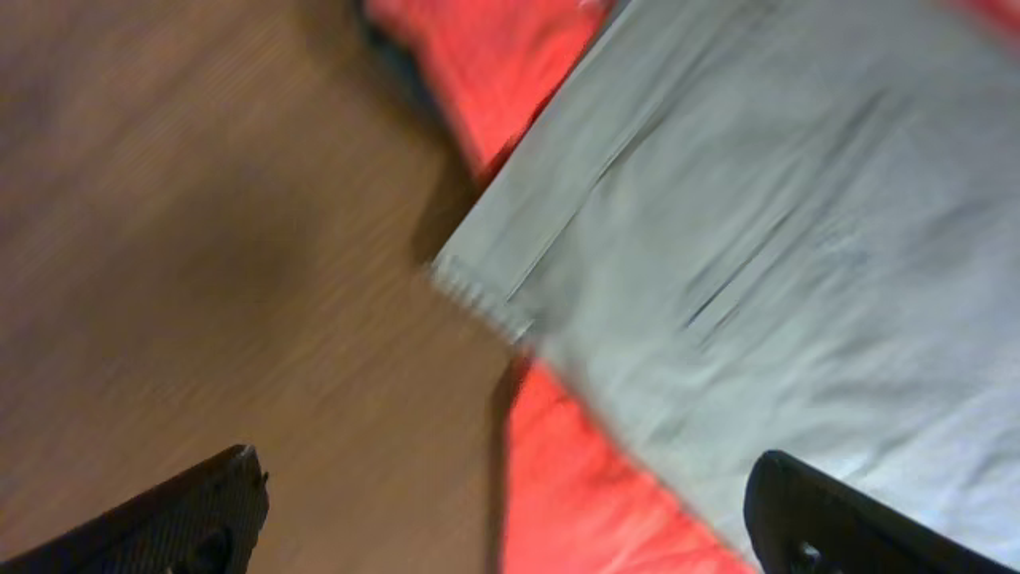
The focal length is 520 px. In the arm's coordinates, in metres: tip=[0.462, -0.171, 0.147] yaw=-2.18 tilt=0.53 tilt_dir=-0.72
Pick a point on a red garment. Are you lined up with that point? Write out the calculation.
Red garment: at (498, 48)
Where the gripper would land: (487, 387)
Offset right in the picture ~ 0.002 m
Offset up in the picture ~ 0.138 m
Picture right, in the arm's axes = (cos(yaw), sin(yaw)) = (cos(-2.18), sin(-2.18)) = (-0.572, -0.820)
Picture up, in the arm's axes = (-sin(yaw), cos(yaw)) = (0.820, -0.572)
Move = offset right * picture right + offset up * picture up = 0.002 * (-0.572, -0.820) + 0.138 * (0.820, -0.572) = (0.112, -0.081) m
Goal = tip + move = (0.462, -0.171) + (0.112, -0.081) = (0.574, -0.252) m
Distance to move = sqrt(0.112**2 + (-0.081)**2) = 0.138 m
Lined up (within 0.02 m)? 0.138 >= 0.02, so no
